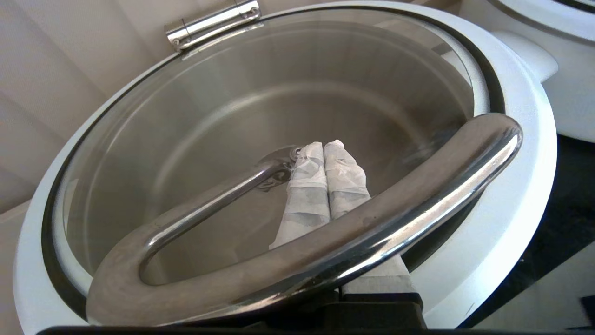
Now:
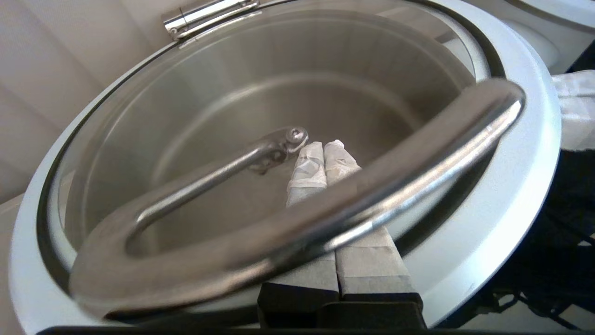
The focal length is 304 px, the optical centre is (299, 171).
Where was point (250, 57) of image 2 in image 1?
[251, 67]
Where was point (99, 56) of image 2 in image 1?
[101, 65]
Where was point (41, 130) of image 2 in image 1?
[43, 139]
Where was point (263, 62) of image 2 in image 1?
[264, 71]
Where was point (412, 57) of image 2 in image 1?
[412, 68]
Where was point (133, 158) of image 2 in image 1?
[134, 167]
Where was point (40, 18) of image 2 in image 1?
[45, 30]
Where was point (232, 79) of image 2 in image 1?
[233, 88]
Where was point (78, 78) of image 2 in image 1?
[80, 88]
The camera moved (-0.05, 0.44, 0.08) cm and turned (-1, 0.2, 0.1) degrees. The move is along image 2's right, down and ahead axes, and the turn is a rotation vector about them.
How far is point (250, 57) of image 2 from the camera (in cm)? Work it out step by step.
Same point in image 1: (251, 67)
Lens distortion: small
Corrected for the turn = (251, 67) rotated by (1, -0.2, -0.1) degrees = (249, 61)
Disparity in y = 61 - 57 = 4 px, too small to triangulate
Depth: about 35.3 cm
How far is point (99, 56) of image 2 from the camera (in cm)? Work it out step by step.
Same point in image 1: (101, 65)
Lens distortion: small
Corrected for the turn = (101, 65) rotated by (1, -0.2, -0.1) degrees = (98, 59)
Disparity in y = 59 - 56 = 3 px, too small to triangulate
Depth: about 35.2 cm
